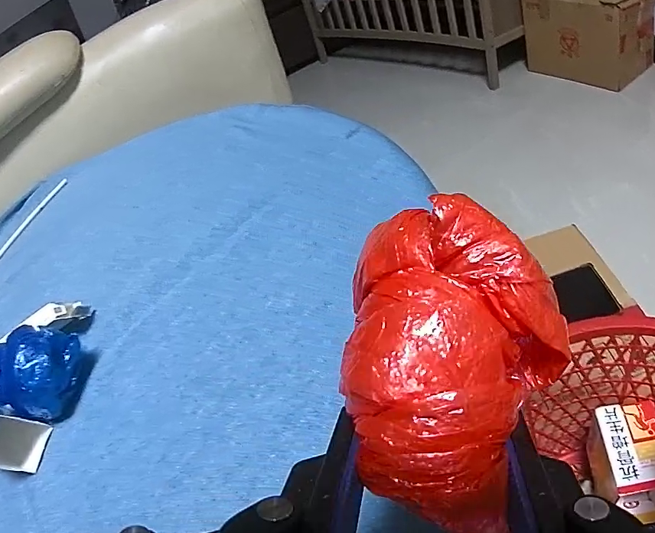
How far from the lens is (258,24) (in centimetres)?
86.0

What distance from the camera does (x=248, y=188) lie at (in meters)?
0.44

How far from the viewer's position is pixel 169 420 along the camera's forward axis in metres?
0.27

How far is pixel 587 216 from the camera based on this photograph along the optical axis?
1101 mm

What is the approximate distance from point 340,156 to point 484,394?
35.3cm

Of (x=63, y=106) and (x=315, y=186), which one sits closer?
(x=315, y=186)

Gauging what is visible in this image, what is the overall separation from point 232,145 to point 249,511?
1.626 feet

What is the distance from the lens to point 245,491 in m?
0.22

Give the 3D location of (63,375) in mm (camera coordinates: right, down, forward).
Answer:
(-196, 72, 298)

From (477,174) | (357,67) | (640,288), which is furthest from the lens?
(357,67)

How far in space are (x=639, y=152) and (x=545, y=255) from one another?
1.10 meters

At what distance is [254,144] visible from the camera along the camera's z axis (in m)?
0.51

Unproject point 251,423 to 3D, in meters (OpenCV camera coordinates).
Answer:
(-0.044, 0.084, 0.246)

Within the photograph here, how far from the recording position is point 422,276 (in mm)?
110

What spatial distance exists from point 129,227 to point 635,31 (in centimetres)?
192.3

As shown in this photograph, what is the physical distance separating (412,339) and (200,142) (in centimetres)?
53.7

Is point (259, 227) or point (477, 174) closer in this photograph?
point (259, 227)

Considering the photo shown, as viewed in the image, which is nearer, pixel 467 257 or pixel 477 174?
pixel 467 257

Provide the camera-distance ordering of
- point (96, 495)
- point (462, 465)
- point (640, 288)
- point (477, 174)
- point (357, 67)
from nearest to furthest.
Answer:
point (462, 465) → point (96, 495) → point (640, 288) → point (477, 174) → point (357, 67)

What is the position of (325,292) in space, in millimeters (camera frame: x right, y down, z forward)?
(-1, 17, 299)

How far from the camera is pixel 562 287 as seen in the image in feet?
1.46

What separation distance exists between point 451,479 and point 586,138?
1.56 meters

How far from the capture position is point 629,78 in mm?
1527
